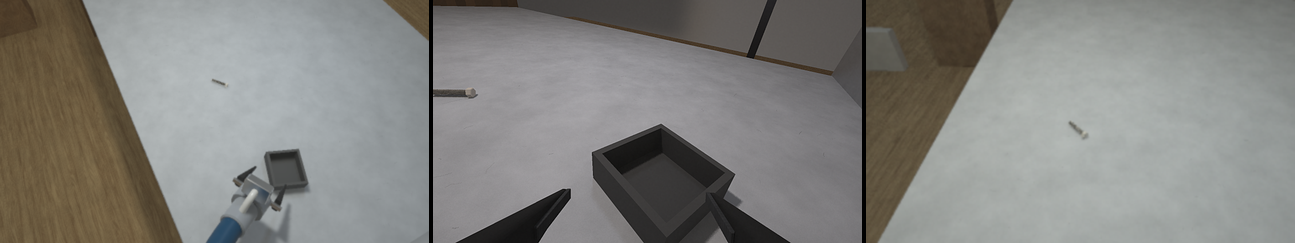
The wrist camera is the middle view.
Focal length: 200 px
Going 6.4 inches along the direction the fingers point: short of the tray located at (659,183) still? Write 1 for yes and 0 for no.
0
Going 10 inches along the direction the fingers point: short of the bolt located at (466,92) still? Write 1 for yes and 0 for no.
0
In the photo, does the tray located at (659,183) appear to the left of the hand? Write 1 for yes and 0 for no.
0
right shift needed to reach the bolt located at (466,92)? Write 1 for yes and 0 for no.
0
